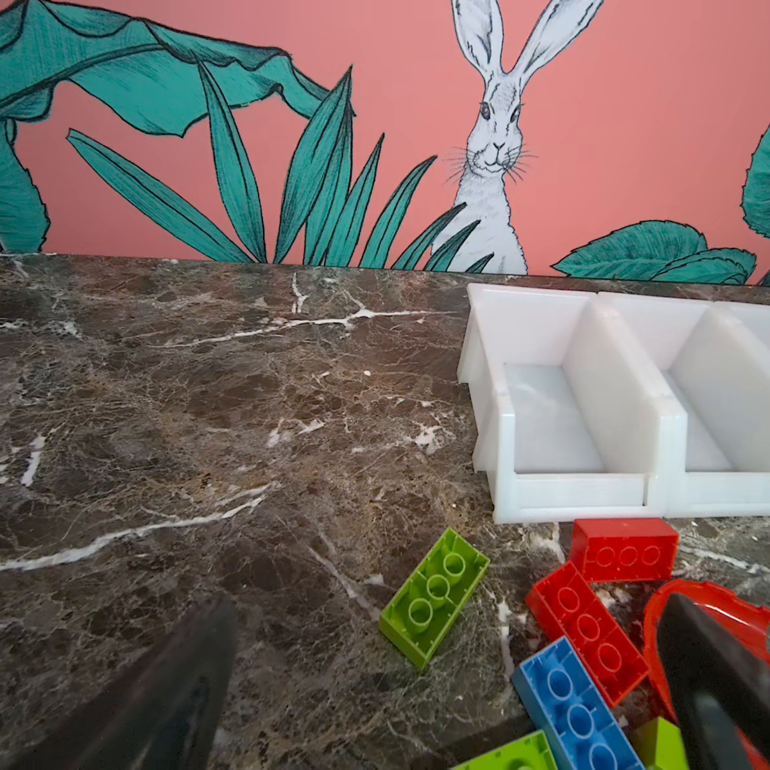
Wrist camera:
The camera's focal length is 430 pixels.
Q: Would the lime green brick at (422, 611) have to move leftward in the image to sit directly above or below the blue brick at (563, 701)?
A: no
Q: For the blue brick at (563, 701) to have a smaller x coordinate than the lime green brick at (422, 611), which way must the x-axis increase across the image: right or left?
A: left
